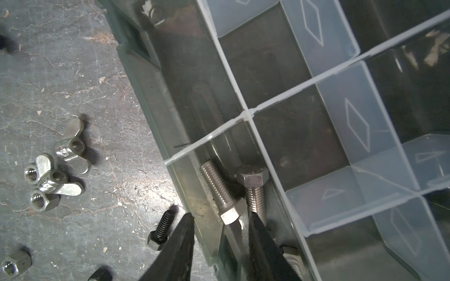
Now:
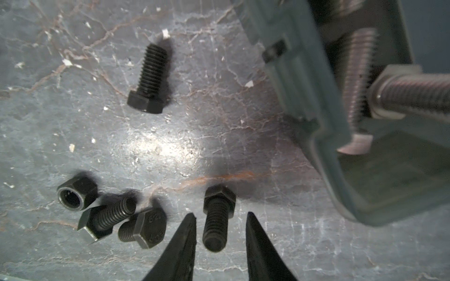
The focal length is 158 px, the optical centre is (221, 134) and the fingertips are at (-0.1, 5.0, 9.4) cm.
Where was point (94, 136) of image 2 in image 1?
[121, 246]
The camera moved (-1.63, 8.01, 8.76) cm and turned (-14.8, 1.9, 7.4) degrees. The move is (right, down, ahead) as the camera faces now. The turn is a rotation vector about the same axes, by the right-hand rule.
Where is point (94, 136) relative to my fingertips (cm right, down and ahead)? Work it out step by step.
In image 1: (121, 246)
Lens distortion: small, but non-square pixels can throw off triangulation
Depth by eye ≈ 10.9 cm
Right of the camera = (x - centre x) · depth / focal length = (94 - 221) · 10.9 / 158 = -8.8 cm
Down from the camera = (y - centre y) · depth / focal length = (136 - 134) · 10.9 / 158 = 0.1 cm
From the fingertips = (right, down, depth) - fingertips = (-8.8, 0.1, 10.9) - (-0.1, 5.0, 9.4) = (-8.7, -4.9, 1.5) cm
Between the fingers? no
